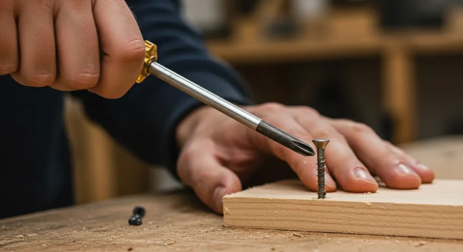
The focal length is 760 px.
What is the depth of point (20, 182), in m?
0.593
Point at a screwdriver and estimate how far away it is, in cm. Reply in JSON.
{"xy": [218, 102], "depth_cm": 41.6}
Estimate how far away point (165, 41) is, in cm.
59.3
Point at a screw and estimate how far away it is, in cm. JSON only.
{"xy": [321, 166], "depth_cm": 40.9}
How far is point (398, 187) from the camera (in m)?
0.430
